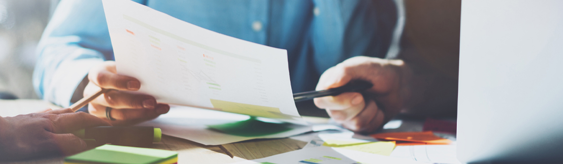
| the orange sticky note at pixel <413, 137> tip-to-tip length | 3.8 inches. |
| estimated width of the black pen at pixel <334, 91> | 0.3 inches. |
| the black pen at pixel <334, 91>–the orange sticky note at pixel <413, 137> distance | 4.3 inches. |
